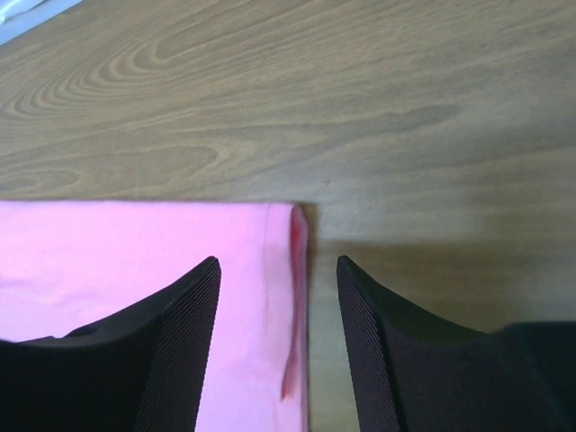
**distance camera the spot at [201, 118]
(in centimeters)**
22.6 centimeters.

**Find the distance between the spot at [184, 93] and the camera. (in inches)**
9.2 inches or so.

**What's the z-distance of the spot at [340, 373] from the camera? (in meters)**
I'd estimate 0.185 meters.

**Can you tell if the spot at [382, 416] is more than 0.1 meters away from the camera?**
Nope.

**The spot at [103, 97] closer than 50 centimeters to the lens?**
Yep.

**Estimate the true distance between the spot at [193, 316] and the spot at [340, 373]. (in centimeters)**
Straight line: 10.6 centimeters.

